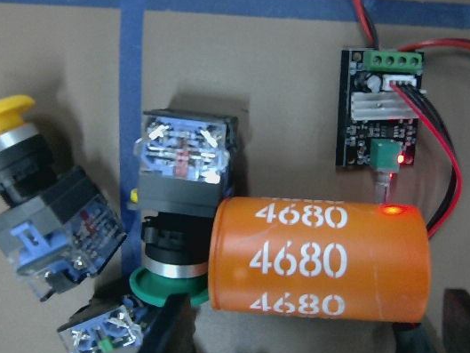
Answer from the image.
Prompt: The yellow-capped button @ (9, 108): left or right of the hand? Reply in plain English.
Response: The side of the gripper that the yellow-capped button @ (9, 108) is on is the left.

